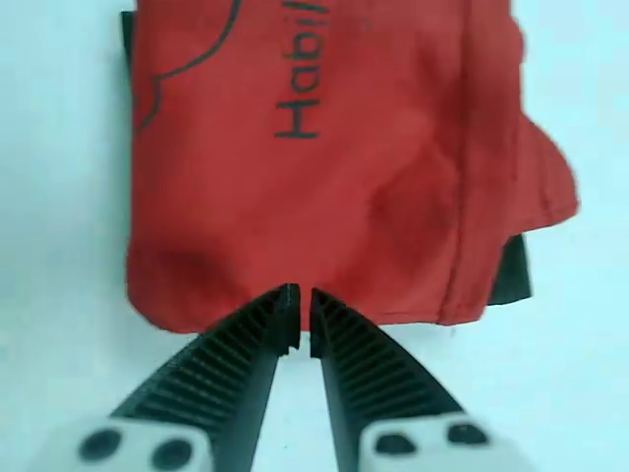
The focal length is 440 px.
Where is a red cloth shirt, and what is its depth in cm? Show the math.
Pixel: (346, 147)
Opposite edges: (133, 166), (567, 166)
Size in pixels = 567 - 133 = 434 px
Actual size ≈ 17.1 cm
Depth = focal length * actual size / size in pixels = 440 * 17.1 / 434 = 17.3 cm
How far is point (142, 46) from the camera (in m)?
0.181
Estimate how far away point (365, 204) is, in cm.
17.5
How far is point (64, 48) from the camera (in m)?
0.225
